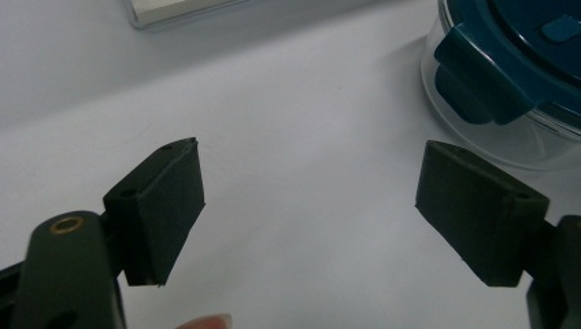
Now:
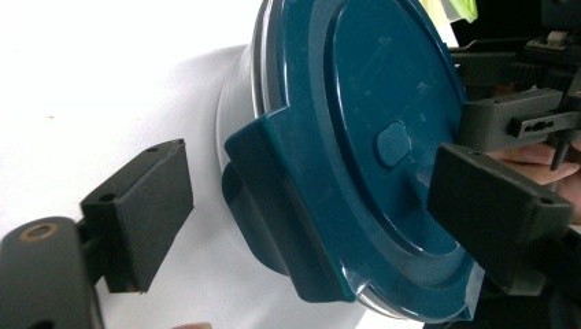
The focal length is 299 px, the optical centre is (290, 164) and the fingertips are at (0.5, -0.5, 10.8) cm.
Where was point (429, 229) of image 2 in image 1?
out of view
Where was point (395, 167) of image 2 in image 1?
[566, 42]
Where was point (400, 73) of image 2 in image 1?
out of view
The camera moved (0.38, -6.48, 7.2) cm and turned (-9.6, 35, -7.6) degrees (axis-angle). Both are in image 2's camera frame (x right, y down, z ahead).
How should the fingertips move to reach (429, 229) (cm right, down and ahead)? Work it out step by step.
Same point in image 1: out of view, so can't triangulate
Estimated depth ≈ 9.6 cm
Right of the camera = (x − centre x) × depth / focal length = (429 − 290) × 9.6 / 299 = 4.5 cm
Down from the camera = (y − centre y) × depth / focal length = (229 − 164) × 9.6 / 299 = 2.1 cm
From the fingertips = (right, down, depth) − fingertips = (4.5, 2.1, 9.6) − (0.5, -0.5, 10.8) = (4.0, 2.6, -1.2) cm
Would the fingertips close on that exact spot? no
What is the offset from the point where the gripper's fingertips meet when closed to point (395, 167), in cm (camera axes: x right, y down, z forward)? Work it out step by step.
Same point in image 1: (566, 42)
Lens distortion: small
Without the rotation = (566, 42) rotated by (9.6, -35, 7.6) degrees = (350, 42)
Disparity in y = 42 − 167 = -125 px
Pixels from centre = 42 − 164 = -122 px
Depth = (focal length × move down − pixels from centre × move ahead) / disparity = (299 × (-6.48) − (-122) × 7.2) / (-125) = (-1937.52 − (-878.4)) / (-125) = -1059.12 / (-125) = 8.5 cm
Right of the camera = (x − centre x) × depth / focal length = (395 − 290) × 8.5 / 299 = 3.0 cm
Down from the camera = (y − centre y) × depth / focal length = (167 − 164) × 8.5 / 299 = 0.1 cm
From the fingertips = (right, down, depth) − fingertips = (3.0, 0.1, 8.5) − (0.5, -0.5, 10.8) = (2.5, 0.6, -2.3) cm
Would the fingertips close on that exact spot? maybe
